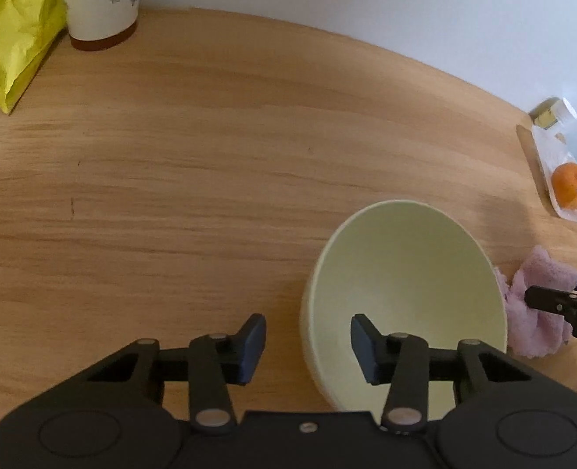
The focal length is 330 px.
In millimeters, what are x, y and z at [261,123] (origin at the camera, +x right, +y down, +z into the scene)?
(-20, -80, 227)

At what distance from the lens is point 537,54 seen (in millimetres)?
277

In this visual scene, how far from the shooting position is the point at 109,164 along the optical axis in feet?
0.605

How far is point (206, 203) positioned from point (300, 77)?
14.0cm

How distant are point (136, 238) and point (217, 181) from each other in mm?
61

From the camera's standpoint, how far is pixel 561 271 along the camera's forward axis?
211 millimetres

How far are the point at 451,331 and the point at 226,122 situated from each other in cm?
19.8

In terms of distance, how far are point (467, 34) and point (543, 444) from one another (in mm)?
388

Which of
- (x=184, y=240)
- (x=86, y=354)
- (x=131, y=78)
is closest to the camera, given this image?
(x=86, y=354)

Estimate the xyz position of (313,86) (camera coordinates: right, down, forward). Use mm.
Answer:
(19, -123, 255)

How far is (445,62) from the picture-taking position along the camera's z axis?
1.061 ft

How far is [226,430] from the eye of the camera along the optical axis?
0.181 feet

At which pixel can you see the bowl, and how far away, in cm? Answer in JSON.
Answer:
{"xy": [402, 275], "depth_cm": 17.4}

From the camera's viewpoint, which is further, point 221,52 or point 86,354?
point 221,52

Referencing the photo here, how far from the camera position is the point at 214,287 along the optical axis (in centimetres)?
17.9

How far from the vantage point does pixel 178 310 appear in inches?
6.64

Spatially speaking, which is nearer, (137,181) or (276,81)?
(137,181)

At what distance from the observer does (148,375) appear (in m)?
0.073
